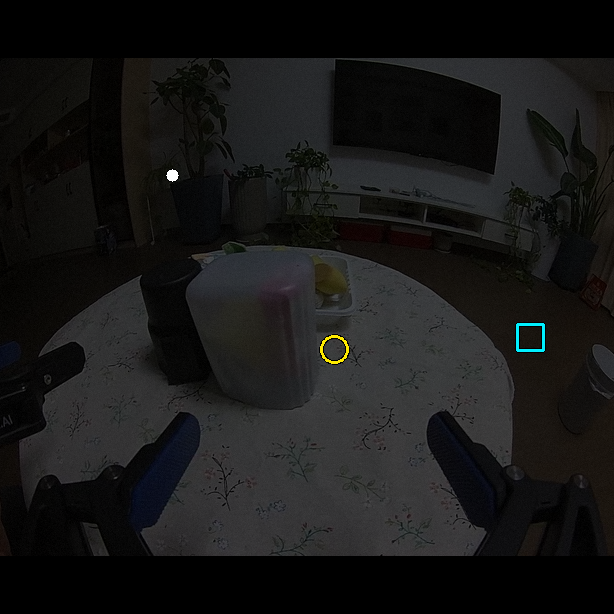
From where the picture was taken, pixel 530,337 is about 1.10 meters away.
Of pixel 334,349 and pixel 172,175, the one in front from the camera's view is pixel 334,349.
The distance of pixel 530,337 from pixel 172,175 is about 2.67 meters.
